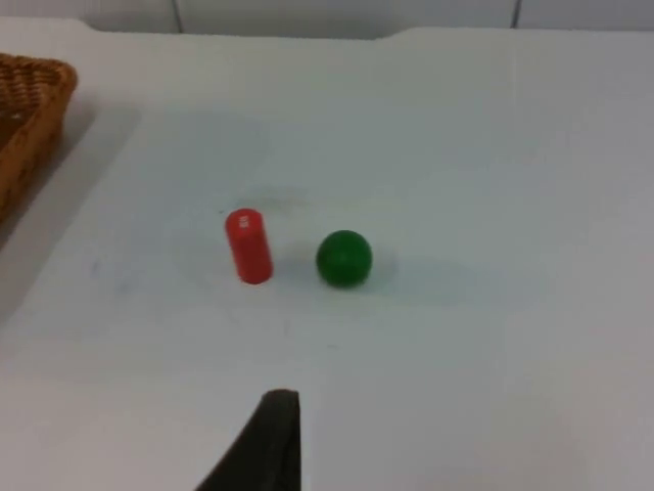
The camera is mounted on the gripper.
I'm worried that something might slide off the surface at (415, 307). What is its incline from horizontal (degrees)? 0°
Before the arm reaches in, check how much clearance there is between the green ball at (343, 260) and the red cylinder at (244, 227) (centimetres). 4 cm
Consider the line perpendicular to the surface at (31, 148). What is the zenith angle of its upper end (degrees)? 67°
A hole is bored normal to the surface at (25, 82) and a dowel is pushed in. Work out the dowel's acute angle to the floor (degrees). 16°
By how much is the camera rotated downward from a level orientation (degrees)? 48°
